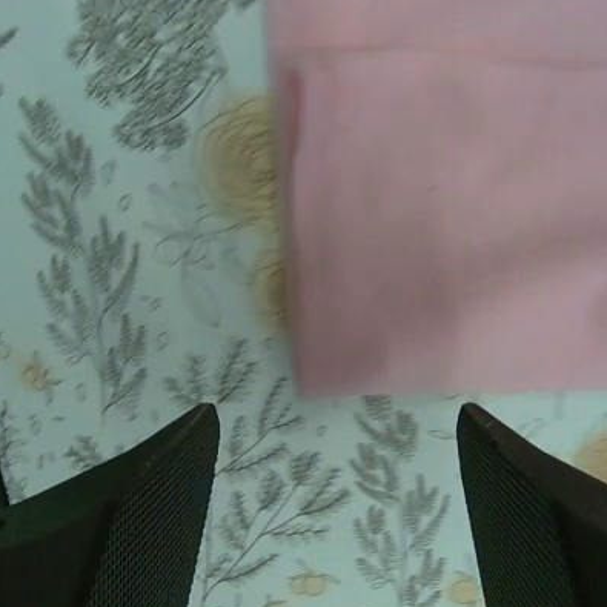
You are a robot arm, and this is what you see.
how much do we shift the wrist sideways to center the fingers on the pink cloth at (x=558, y=177)
Round it. For the pink cloth at (x=558, y=177): 7 centimeters to the right.
With 11 centimeters more along my pointing direction, would I still be short of the pink cloth at (x=558, y=177)? Reply YES or NO. NO.
